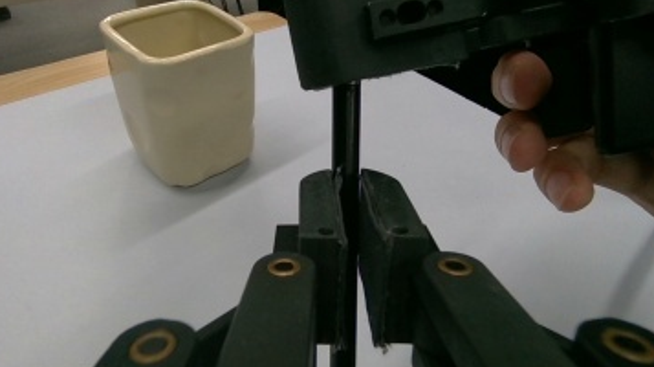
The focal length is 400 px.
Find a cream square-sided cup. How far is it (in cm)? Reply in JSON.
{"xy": [187, 72], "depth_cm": 23.5}
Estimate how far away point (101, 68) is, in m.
0.448
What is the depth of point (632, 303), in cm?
26.2
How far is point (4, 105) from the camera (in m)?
0.357
